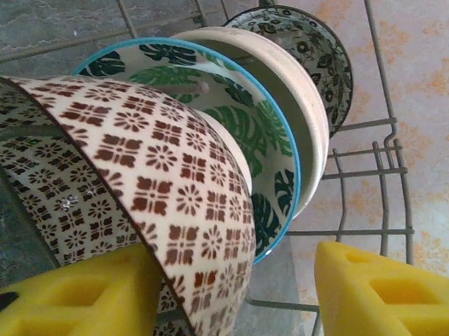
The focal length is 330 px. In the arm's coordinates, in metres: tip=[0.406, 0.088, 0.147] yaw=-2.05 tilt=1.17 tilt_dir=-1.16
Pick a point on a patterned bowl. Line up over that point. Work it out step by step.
Patterned bowl: at (129, 175)
Going straight down, the gripper lands at: (238, 257)
Offset right in the picture ≈ -0.037 m
Offset up in the picture ≈ 0.018 m
Picture right, in the arm's axes = (cos(yaw), sin(yaw)) = (cos(-2.05), sin(-2.05)) = (-0.461, -0.887)
Picture up, in the arm's axes = (-sin(yaw), cos(yaw)) = (0.887, -0.461)
Move = offset right × picture right + offset up × picture up = -0.037 × (-0.461, -0.887) + 0.018 × (0.887, -0.461) = (0.033, 0.025) m
New position = tip + move = (0.406, 0.088) + (0.033, 0.025) = (0.439, 0.113) m
Length of the move = √(0.033² + 0.025²) = 0.041 m
Lined up before the move (within 0.02 m)? 0.041 ≥ 0.02, so no
